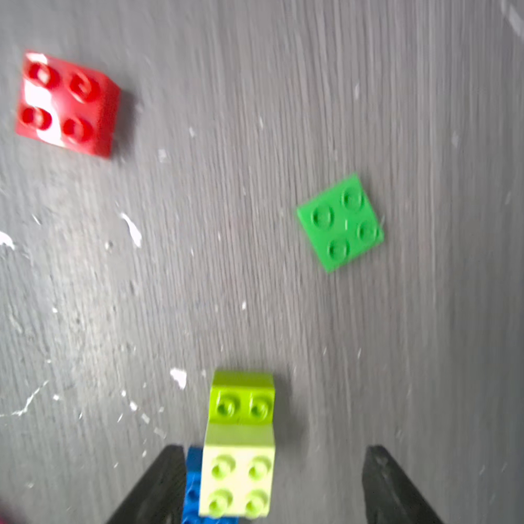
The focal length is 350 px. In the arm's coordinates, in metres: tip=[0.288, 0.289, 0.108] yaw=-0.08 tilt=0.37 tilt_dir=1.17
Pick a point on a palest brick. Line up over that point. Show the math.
Palest brick: pixel (236, 480)
Spot straight below the gripper: (269, 342)
Gap right in the image ≈ -0.016 m
Gap up in the image ≈ -0.045 m
Image right, in the arm's axes = (cos(yaw), sin(yaw)) = (cos(-0.08), sin(-0.08)) = (0.997, -0.080)
Image up, in the arm's axes = (-sin(yaw), cos(yaw)) = (0.080, 0.997)
Move = gap right · image right + gap up · image up = -0.016 · (0.997, -0.080) + (-0.045) · (0.080, 0.997) = (-0.020, -0.044) m
New position = tip + move = (0.288, 0.289) + (-0.020, -0.044) = (0.268, 0.245) m
Length of the move = √((-0.020)² + (-0.044)²) = 0.048 m
Lined up already (within 0.02 m)? 0.048 ≥ 0.02, so no
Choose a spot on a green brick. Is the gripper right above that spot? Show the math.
Green brick: pixel (338, 217)
Spot straight below the gripper: (269, 342)
Gap right in the image ≈ 0.030 m
Gap up in the image ≈ 0.061 m
Image right, in the arm's axes = (cos(yaw), sin(yaw)) = (cos(-0.08), sin(-0.08)) = (0.997, -0.080)
Image up, in the arm's axes = (-sin(yaw), cos(yaw)) = (0.080, 0.997)
Move = gap right · image right + gap up · image up = 0.030 · (0.997, -0.080) + 0.061 · (0.080, 0.997) = (0.035, 0.058) m
New position = tip + move = (0.288, 0.289) + (0.035, 0.058) = (0.323, 0.347) m
Length of the move = √(0.035² + 0.058²) = 0.068 m
Lined up (within 0.02 m)? 0.068 ≥ 0.02, so no
